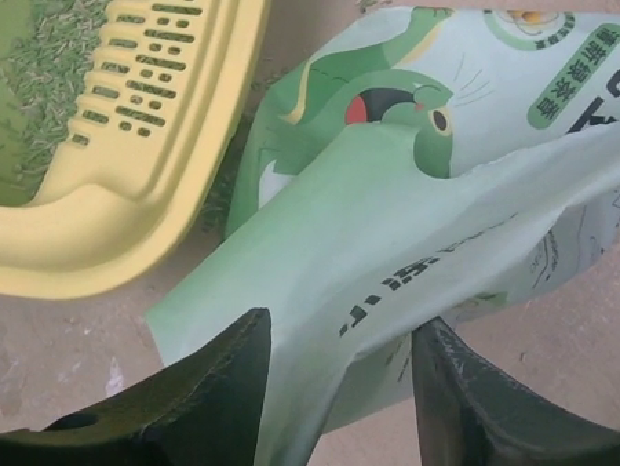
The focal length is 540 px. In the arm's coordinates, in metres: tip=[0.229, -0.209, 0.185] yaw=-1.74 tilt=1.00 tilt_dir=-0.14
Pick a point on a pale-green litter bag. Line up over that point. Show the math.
Pale-green litter bag: pixel (471, 188)
Going straight down, the gripper lands at: (341, 320)
Error right in the image: about 0.038 m
Error up in the image: about 0.039 m
Image right, in the arm's axes = (cos(yaw), sin(yaw)) = (cos(-1.74), sin(-1.74)) = (-0.168, -0.986)
Image up, in the arm's axes = (-sin(yaw), cos(yaw)) = (0.986, -0.168)
Move = error right * image right + error up * image up = 0.038 * (-0.168, -0.986) + 0.039 * (0.986, -0.168) = (0.032, -0.044) m
Target = tip + move = (0.229, -0.209) + (0.032, -0.044) = (0.261, -0.253) m
Length of the move = sqrt(0.032^2 + (-0.044)^2) = 0.054 m
Lined up to begin with (within 0.02 m)? 0.054 >= 0.02, so no
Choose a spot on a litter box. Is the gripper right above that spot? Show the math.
Litter box: pixel (130, 177)
Going straight down, the gripper lands at: (341, 320)
Error right in the image: about -0.096 m
Error up in the image: about 0.060 m
Image right, in the arm's axes = (cos(yaw), sin(yaw)) = (cos(-1.74), sin(-1.74)) = (-0.168, -0.986)
Image up, in the arm's axes = (-sin(yaw), cos(yaw)) = (0.986, -0.168)
Move = error right * image right + error up * image up = -0.096 * (-0.168, -0.986) + 0.060 * (0.986, -0.168) = (0.075, 0.085) m
Target = tip + move = (0.229, -0.209) + (0.075, 0.085) = (0.304, -0.124) m
Length of the move = sqrt(0.075^2 + 0.085^2) = 0.113 m
Lined up (within 0.02 m)? 0.113 >= 0.02, so no
